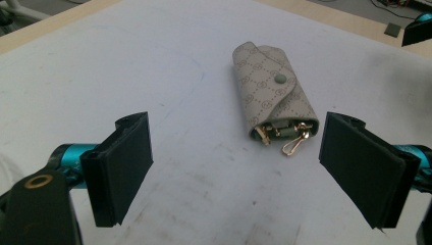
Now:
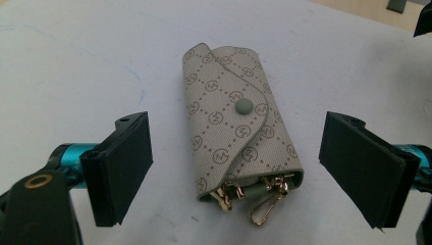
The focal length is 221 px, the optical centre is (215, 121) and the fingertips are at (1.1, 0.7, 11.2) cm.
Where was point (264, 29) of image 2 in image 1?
[288, 39]
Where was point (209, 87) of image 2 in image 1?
[256, 67]
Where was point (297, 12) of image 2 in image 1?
[313, 30]
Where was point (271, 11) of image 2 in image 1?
[293, 28]
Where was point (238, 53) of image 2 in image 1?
[273, 50]
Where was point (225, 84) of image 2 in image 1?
[267, 66]
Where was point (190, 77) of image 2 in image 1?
[240, 62]
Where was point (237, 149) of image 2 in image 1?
[277, 101]
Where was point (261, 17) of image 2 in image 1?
[286, 31]
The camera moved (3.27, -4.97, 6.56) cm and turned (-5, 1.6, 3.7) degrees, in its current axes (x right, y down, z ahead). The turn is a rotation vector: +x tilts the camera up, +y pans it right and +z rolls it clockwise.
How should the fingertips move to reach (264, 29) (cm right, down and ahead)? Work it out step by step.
In image 1: (288, 39)
Lens distortion: small, but the point shifts too little to triangulate reliably
Depth: about 23.1 cm
Right of the camera = (x - centre x) * depth / focal length = (264 - 215) * 23.1 / 221 = 5.1 cm
Down from the camera = (y - centre y) * depth / focal length = (29 - 121) * 23.1 / 221 = -9.6 cm
From the fingertips = (right, down, depth) - fingertips = (5.1, -9.6, 23.1) - (1.1, 0.7, 11.2) = (4.0, -10.3, 11.9) cm
Would the fingertips close on that exact spot? no
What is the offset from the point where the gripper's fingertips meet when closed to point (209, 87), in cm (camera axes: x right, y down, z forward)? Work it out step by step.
In image 1: (256, 67)
Lens distortion: small
With the camera's turn undone = (256, 67) rotated by (5, -1.6, -3.7) degrees = (246, 44)
Shift in y = 44 - 87 = -43 px
Pixels from centre = 44 - 121 = -77 px
Depth = (focal length * move down - pixels from centre * move ahead) / shift = (221 * (-4.97) - (-77) * 6.56) / (-43) = (-1098.37 - (-505.12)) / (-43) = -593.25 / (-43) = 13.8 cm
Right of the camera = (x - centre x) * depth / focal length = (209 - 215) * 13.8 / 221 = -0.4 cm
Down from the camera = (y - centre y) * depth / focal length = (87 - 121) * 13.8 / 221 = -2.1 cm
From the fingertips = (right, down, depth) - fingertips = (-0.4, -2.1, 13.8) - (1.1, 0.7, 11.2) = (-1.5, -2.8, 2.6) cm
Would the fingertips close on that exact spot? no
